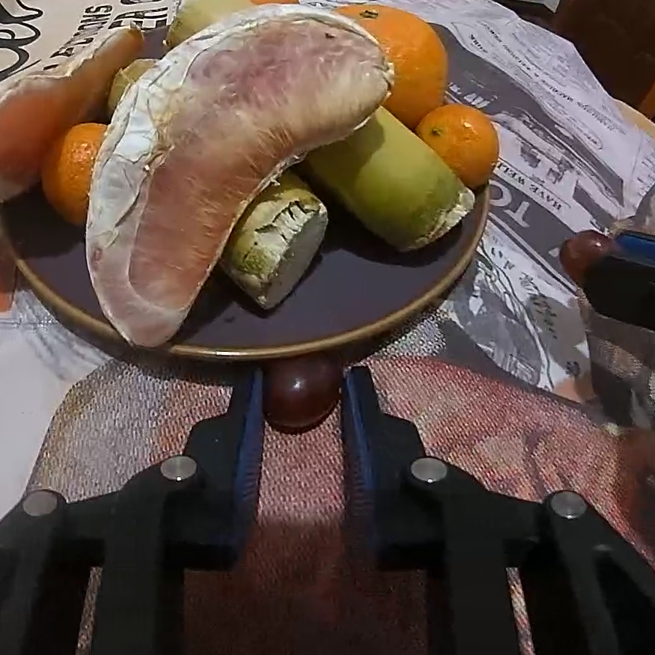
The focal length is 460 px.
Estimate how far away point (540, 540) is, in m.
0.060
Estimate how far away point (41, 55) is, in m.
0.241
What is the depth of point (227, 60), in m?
0.107
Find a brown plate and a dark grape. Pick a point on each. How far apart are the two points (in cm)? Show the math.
Brown plate: pixel (381, 299), depth ≈ 13.8 cm
Dark grape: pixel (303, 400), depth ≈ 11.5 cm
Offset in the image plane ≈ 3.4 cm
Depth offset = 13.8 - 11.5 = 2.3 cm
Straight-line distance = √(offset in the image plane² + depth offset²) = √(3.4² + 2.3²) = 4.1 cm
